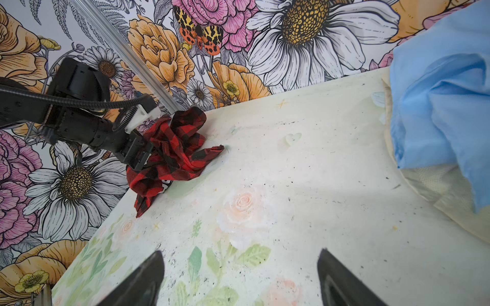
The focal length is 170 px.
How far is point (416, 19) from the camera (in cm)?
29.4
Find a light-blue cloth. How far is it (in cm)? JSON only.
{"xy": [439, 72], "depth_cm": 18.7}
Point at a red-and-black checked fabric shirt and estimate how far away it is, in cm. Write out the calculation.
Pixel: (179, 163)
Edges: (147, 130), (180, 180)
Size in the image = sqrt((180 - 147)^2 + (180 - 130)^2) = 60 px
Physical size ≈ 16.8 cm
Distance = focal length * physical size / size in the image = 170 * 16.8 / 60 = 47.6 cm
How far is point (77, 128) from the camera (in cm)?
30.0
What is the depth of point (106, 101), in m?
0.322
